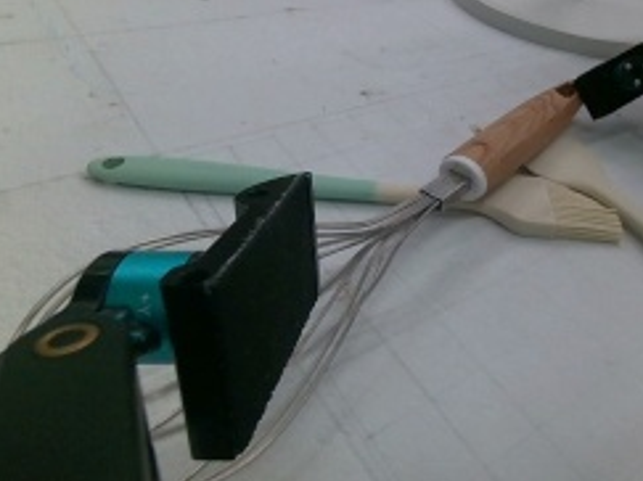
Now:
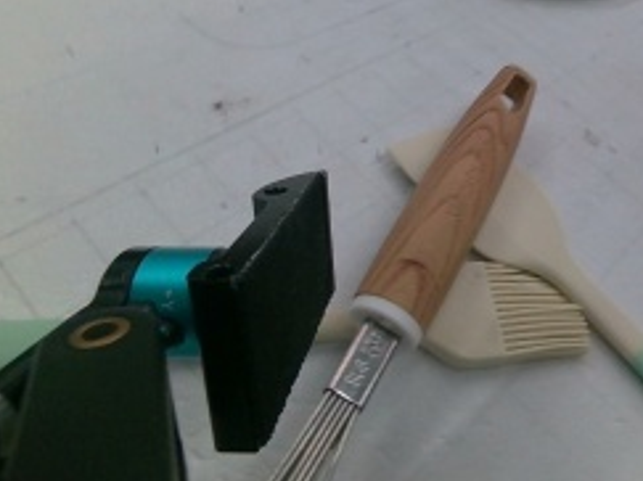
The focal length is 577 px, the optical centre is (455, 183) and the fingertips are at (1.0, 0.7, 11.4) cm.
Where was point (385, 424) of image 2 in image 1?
[458, 249]
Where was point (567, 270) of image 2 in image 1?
[606, 190]
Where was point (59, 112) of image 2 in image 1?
[267, 87]
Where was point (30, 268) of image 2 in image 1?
[247, 151]
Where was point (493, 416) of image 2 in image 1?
[545, 263]
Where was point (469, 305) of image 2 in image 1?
[527, 193]
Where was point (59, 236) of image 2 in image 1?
[264, 140]
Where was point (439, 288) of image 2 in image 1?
[499, 164]
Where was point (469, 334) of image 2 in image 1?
[527, 208]
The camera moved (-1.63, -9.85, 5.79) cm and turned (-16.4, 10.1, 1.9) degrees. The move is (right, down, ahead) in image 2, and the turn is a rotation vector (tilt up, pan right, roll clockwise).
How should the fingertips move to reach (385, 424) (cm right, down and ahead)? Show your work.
Same point in image 1: (458, 249)
Lens distortion: small
Corrected for the turn = (458, 249) rotated by (16.4, -10.1, -1.9) degrees = (354, 83)
Parallax in y = 83 − 424 = -341 px
Pixels from centre = 83 − 183 = -100 px
Depth = (focal length × move down − pixels from centre × move ahead) ÷ parallax = (577 × (-9.85) − (-100) × 5.79) ÷ (-341) = (-5683.45 − (-579)) ÷ (-341) = -5104.45 ÷ (-341) = 15.0 cm
Right of the camera = (x − centre x) × depth ÷ focal length = (385 − 455) × 15.0 ÷ 577 = -1.8 cm
Down from the camera = (y − centre y) × depth ÷ focal length = (424 − 183) × 15.0 ÷ 577 = 6.3 cm
Offset = (right, down, depth) − fingertips = (-1.8, 6.3, 15.0) − (1.0, 0.7, 11.4) = (-2.8, 5.6, 3.6) cm
Between the fingers? no
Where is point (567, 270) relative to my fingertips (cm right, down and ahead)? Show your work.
Same point in image 1: (606, 190)
Lens distortion: small
Corrected for the turn = (606, 190) rotated by (16.4, -10.1, -1.9) degrees = (502, 19)
Parallax in y = 19 − 270 = -251 px
Pixels from centre = 19 − 183 = -164 px
Depth = (focal length × move down − pixels from centre × move ahead) ÷ parallax = (577 × (-9.85) − (-164) × 5.79) ÷ (-251) = (-5683.45 − (-949.56)) ÷ (-251) = -4733.89 ÷ (-251) = 18.9 cm
Right of the camera = (x − centre x) × depth ÷ focal length = (567 − 455) × 18.9 ÷ 577 = 3.7 cm
Down from the camera = (y − centre y) × depth ÷ focal length = (270 − 183) × 18.9 ÷ 577 = 2.8 cm
Offset = (right, down, depth) − fingertips = (3.7, 2.8, 18.9) − (1.0, 0.7, 11.4) = (2.7, 2.1, 7.5) cm
Between the fingers? no
